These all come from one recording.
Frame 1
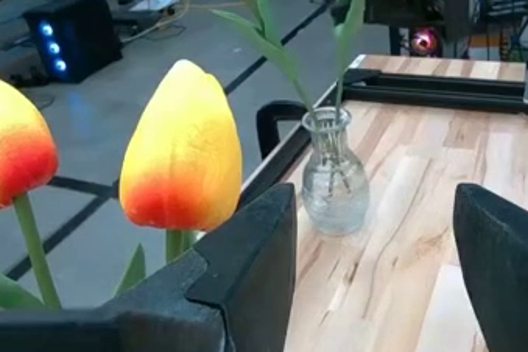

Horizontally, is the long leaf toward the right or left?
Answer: right
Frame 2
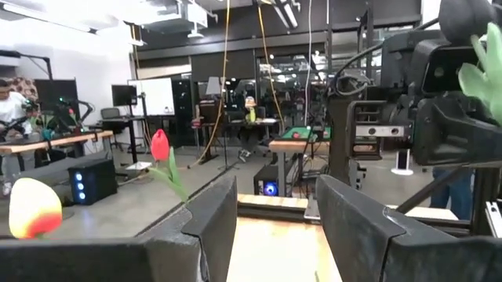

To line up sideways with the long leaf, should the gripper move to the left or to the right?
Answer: left
